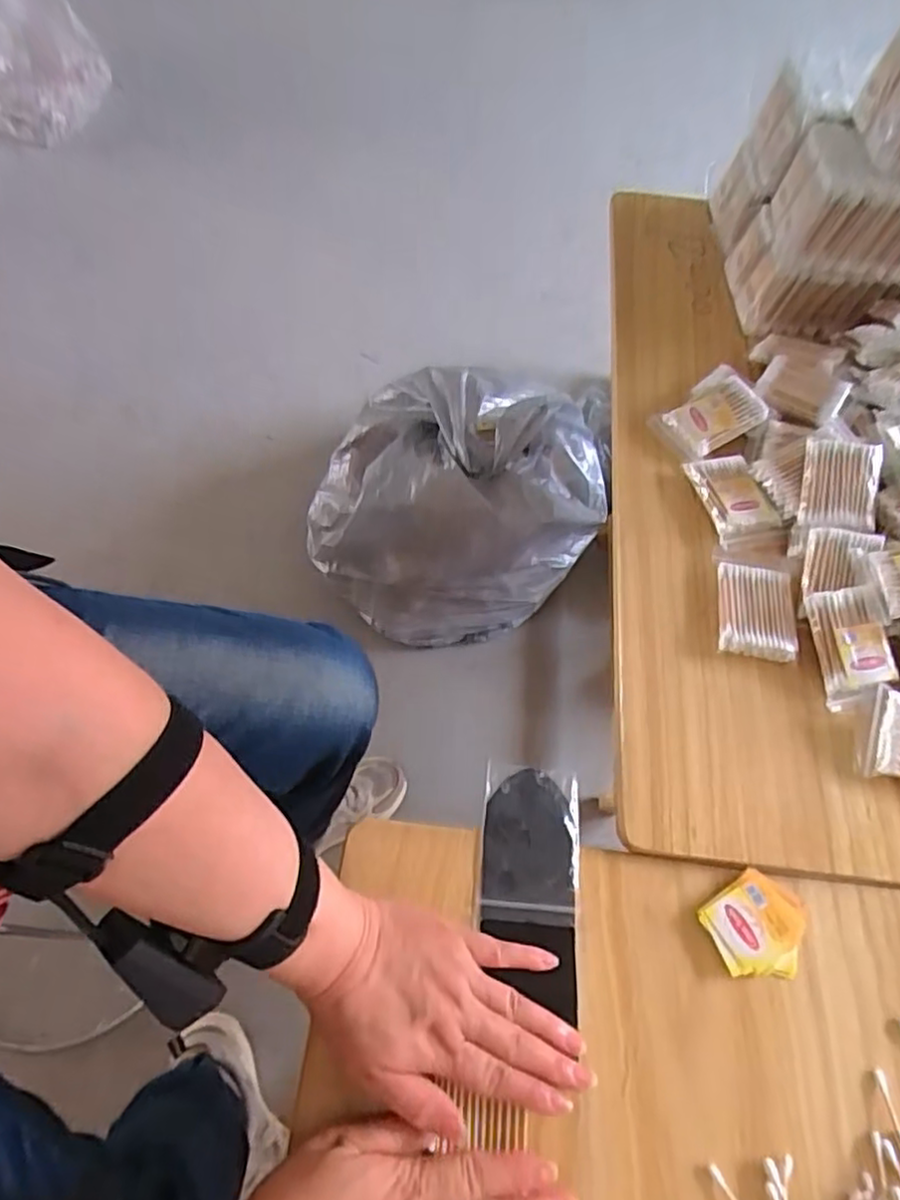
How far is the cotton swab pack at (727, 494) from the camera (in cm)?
57.5
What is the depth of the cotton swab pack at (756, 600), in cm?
52.6
